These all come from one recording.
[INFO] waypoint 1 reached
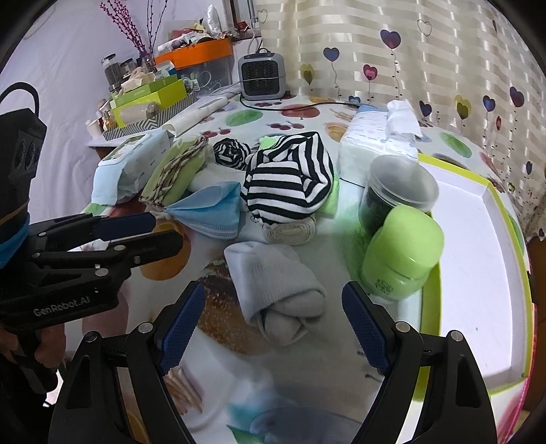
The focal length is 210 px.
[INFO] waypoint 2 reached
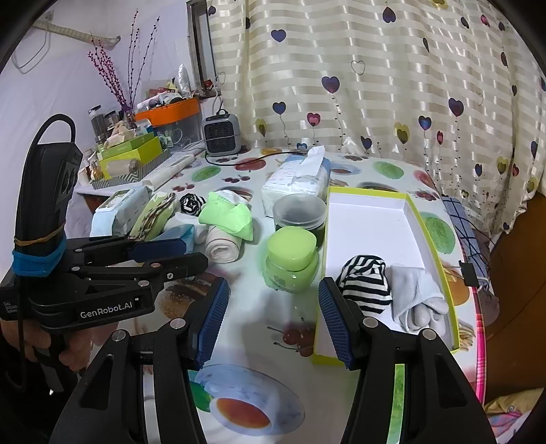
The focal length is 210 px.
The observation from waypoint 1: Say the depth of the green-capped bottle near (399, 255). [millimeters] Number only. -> 112
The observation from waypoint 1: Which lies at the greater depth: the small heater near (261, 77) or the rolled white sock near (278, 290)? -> small heater
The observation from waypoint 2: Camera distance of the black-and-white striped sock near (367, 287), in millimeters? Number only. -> 188
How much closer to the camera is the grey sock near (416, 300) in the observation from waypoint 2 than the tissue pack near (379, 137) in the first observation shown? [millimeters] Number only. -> 26
